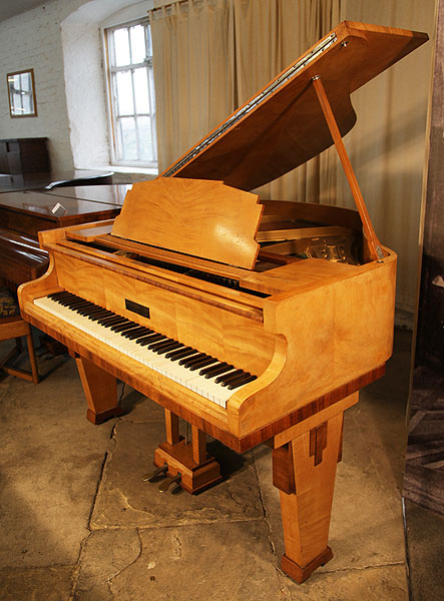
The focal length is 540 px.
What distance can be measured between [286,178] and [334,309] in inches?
129

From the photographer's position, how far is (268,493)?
2.32m

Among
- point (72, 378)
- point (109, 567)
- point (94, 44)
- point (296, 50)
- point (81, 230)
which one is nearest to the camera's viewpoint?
point (109, 567)

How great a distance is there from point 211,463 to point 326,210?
4.56ft

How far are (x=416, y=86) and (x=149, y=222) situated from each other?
2525 millimetres

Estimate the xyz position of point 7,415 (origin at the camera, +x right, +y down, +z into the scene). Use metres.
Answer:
(-1.21, 0.65, 3.04)

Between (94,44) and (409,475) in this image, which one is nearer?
(409,475)

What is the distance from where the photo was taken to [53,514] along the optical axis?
7.34 feet

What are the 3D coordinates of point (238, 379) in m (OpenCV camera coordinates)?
(0.05, 0.24, 1.61)

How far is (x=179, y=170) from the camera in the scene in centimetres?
236

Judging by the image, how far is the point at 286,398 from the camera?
1.51m

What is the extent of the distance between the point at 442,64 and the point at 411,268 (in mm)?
2367

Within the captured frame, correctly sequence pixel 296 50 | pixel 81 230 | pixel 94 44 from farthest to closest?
pixel 94 44
pixel 296 50
pixel 81 230

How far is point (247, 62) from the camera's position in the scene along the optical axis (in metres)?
4.77

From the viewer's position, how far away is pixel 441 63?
1.91 m

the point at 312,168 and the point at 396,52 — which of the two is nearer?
the point at 396,52

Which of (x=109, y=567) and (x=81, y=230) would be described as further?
(x=81, y=230)

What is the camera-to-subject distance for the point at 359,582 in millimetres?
1835

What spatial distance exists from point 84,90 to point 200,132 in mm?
3069

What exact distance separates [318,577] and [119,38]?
7308 mm

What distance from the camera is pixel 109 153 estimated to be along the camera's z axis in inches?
320

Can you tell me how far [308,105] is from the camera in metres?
2.10

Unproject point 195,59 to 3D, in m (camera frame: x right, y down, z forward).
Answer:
(-0.26, -2.38, 5.33)
